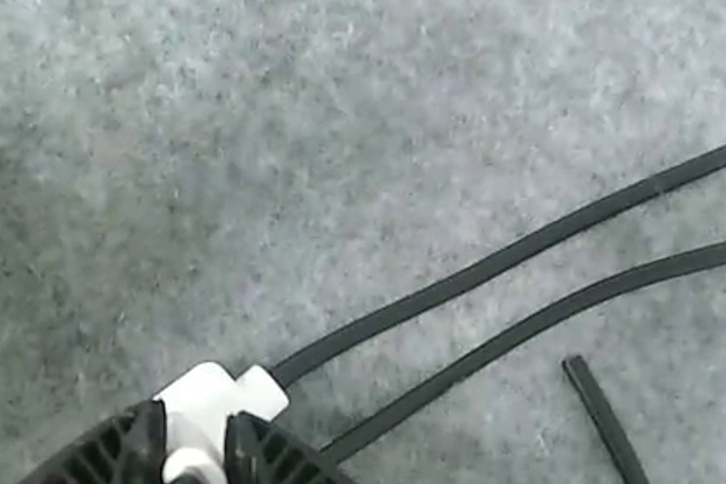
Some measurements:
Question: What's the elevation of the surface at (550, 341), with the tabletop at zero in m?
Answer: 0.000 m

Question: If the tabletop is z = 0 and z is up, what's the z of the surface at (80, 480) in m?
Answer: 0.072 m

